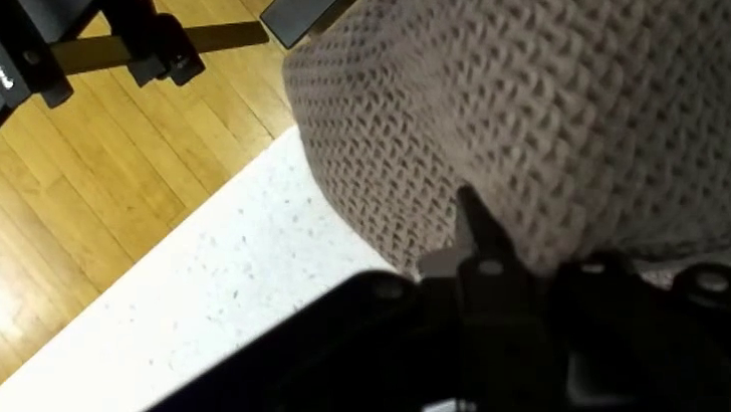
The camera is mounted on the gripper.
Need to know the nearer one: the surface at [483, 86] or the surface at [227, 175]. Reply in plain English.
Of the surface at [483, 86] and the surface at [227, 175], the lower depth value goes to the surface at [483, 86].
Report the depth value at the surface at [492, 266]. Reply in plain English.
As far as I can tell, the surface at [492, 266] is 12.2 centimeters from the camera.
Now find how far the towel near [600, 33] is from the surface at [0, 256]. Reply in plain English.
The towel near [600, 33] lies at a distance from the surface at [0, 256] of about 165.5 centimeters.
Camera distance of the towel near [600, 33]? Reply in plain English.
The camera sees the towel near [600, 33] at a depth of 12.5 centimeters.
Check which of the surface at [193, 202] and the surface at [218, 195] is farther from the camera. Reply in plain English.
Of the surface at [193, 202] and the surface at [218, 195], the more distant from the viewpoint is the surface at [193, 202].
